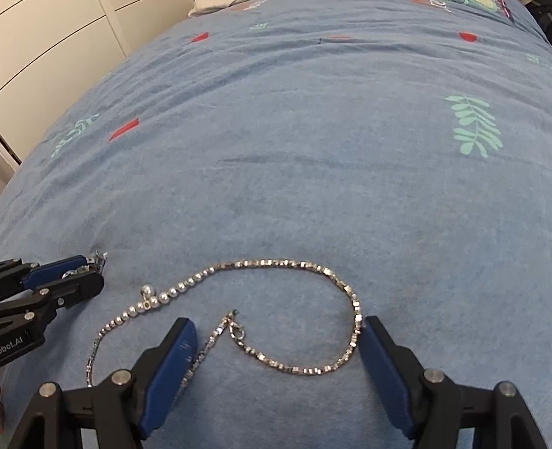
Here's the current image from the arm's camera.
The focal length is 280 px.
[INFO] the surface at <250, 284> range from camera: 12.7 centimeters
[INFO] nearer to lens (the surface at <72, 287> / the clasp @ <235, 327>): The clasp @ <235, 327>
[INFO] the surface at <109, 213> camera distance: 18.9 centimeters
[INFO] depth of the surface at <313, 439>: 8.1 centimeters
